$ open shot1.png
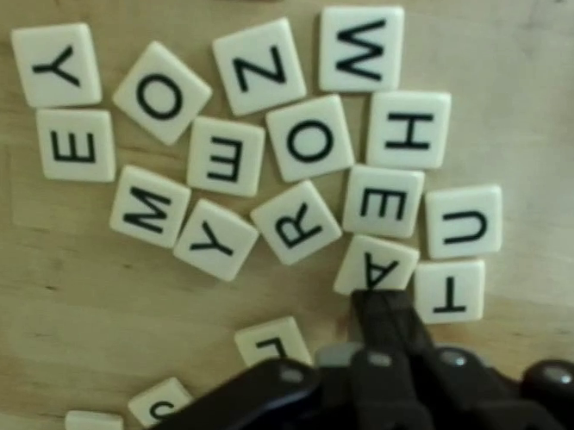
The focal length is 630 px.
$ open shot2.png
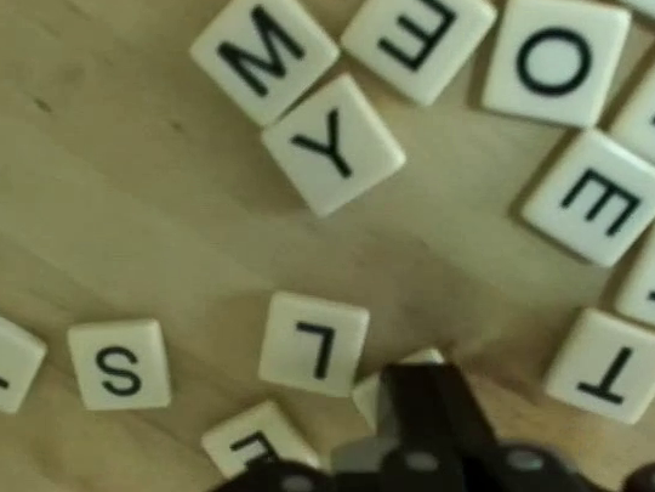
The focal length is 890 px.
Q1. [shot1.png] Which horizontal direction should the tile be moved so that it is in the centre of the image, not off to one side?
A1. right

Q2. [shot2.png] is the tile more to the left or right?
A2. right

